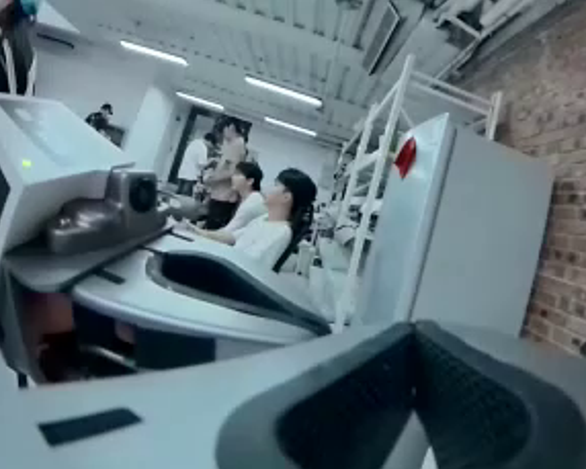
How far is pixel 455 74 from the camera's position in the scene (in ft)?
7.220

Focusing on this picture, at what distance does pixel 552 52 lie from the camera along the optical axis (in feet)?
3.285

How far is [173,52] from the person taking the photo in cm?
469.4

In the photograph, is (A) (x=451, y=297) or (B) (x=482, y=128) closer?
(A) (x=451, y=297)

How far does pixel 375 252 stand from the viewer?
1.316 meters

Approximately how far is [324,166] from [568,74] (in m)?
4.231

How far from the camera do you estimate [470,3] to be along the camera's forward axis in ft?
4.148

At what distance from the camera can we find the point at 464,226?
927 millimetres

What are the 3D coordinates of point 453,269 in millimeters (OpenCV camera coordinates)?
(519, 136, 951)

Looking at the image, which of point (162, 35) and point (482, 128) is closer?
point (482, 128)

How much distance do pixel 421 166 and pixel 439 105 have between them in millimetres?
770

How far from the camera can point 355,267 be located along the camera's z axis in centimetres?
152.1

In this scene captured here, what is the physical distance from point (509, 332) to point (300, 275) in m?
3.406

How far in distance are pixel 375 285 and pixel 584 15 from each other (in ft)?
5.310

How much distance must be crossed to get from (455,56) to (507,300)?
1971 mm

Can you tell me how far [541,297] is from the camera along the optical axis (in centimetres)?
96.4

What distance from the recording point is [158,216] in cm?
17.9

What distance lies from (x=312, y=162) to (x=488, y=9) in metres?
3.844

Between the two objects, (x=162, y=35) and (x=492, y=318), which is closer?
(x=492, y=318)

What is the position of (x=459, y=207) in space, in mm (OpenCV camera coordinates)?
(539, -73, 919)

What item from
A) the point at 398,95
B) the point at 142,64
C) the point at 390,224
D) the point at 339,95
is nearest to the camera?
the point at 390,224

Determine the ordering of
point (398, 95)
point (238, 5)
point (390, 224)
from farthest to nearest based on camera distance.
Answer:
point (238, 5) → point (398, 95) → point (390, 224)

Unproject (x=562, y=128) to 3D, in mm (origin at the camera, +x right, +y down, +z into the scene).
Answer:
(1123, -424, 924)
